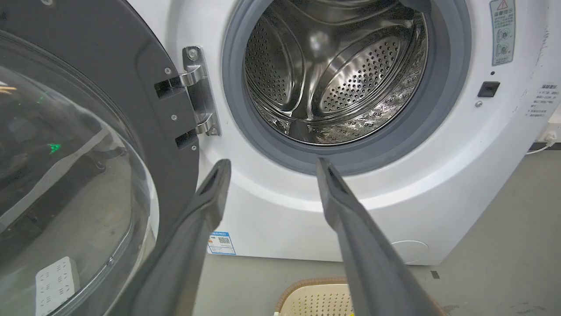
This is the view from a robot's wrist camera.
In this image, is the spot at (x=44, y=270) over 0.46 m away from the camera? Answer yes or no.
no
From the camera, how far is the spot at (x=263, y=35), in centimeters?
34.5 cm from the camera.
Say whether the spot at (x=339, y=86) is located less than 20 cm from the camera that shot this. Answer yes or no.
no
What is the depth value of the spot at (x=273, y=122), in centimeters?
I'd say 43.7 cm.
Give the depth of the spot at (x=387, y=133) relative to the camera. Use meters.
Looks like 0.392 m.
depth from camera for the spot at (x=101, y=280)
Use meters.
About 0.258 m from the camera.
